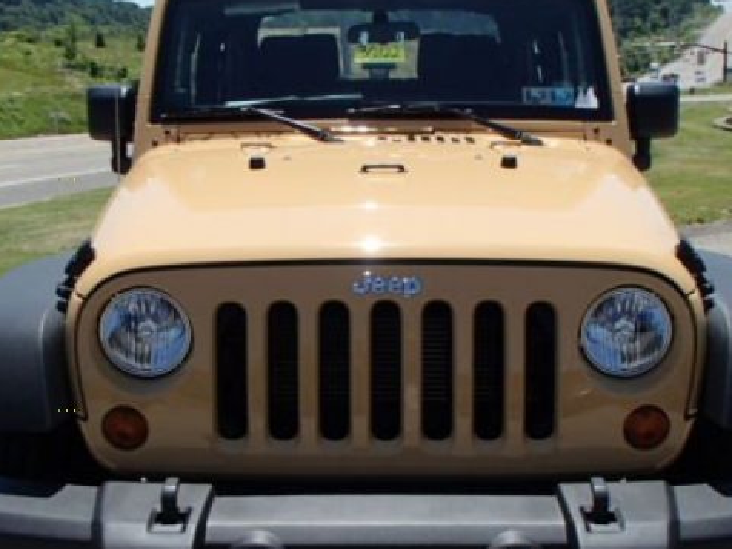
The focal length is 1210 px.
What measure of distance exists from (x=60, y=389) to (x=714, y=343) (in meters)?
1.48

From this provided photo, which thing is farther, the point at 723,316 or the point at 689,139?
the point at 689,139

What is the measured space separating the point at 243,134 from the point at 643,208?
4.77ft

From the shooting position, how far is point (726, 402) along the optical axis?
264cm

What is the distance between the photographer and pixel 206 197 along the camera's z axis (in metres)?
3.14

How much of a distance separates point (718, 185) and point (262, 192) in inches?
449

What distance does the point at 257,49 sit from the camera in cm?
417

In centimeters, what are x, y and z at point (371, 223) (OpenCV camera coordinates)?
(1, -12, 281)

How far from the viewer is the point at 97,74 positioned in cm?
4881

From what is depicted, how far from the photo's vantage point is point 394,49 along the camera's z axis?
4167 millimetres

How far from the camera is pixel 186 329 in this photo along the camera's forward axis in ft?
8.76

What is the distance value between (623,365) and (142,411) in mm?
1082

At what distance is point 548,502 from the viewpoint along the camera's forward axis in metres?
2.53

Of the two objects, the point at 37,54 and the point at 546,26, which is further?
the point at 37,54

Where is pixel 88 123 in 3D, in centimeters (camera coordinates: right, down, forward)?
(-100, -54, 439)

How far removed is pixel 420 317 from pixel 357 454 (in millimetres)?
337

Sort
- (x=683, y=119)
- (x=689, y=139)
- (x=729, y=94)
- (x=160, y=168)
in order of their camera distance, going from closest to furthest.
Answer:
(x=160, y=168), (x=689, y=139), (x=683, y=119), (x=729, y=94)

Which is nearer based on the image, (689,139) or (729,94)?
(689,139)

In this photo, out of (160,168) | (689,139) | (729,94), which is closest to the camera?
(160,168)

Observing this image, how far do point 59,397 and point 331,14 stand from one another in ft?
6.52

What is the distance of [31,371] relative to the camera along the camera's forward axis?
2684 mm

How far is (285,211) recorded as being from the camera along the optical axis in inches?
115

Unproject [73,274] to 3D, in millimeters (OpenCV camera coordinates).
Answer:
(-700, 0, 2882)
